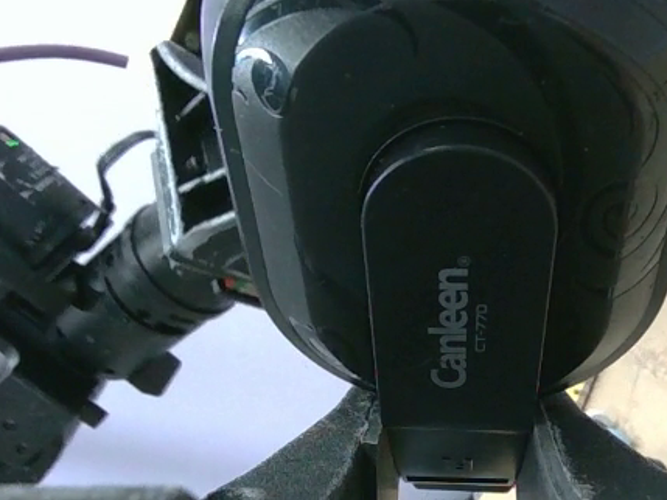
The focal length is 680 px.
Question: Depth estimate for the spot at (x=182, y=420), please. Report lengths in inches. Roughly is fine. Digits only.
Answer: 29

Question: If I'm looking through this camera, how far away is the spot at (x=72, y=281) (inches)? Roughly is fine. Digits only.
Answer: 13

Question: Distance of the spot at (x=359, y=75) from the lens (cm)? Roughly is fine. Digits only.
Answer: 9

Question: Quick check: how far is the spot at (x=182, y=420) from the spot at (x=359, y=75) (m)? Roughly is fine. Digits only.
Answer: 0.69

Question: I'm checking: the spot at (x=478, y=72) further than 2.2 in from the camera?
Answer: Yes.

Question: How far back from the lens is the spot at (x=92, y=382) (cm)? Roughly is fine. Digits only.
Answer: 35

